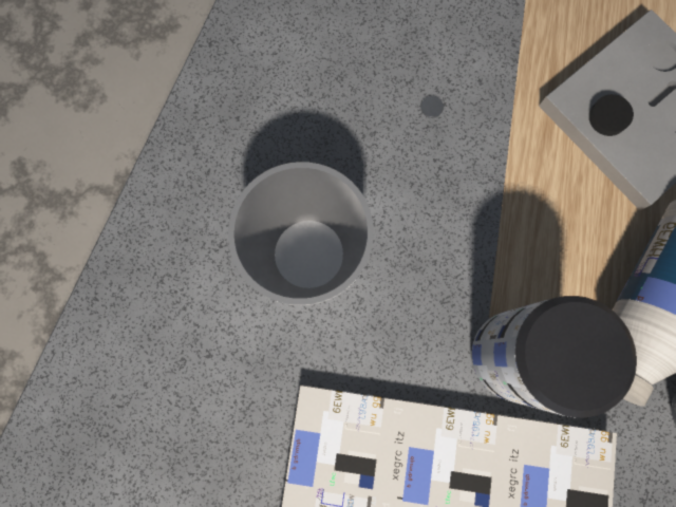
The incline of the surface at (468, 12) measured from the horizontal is 0°.
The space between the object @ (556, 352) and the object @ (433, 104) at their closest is 16.3 centimetres.
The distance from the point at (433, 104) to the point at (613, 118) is 13.5 centimetres.
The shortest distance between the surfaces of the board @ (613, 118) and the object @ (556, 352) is 11.8 centimetres.
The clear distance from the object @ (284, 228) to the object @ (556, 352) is 9.3 centimetres.
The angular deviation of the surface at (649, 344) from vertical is 52°.
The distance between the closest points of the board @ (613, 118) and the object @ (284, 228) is 18.1 centimetres.
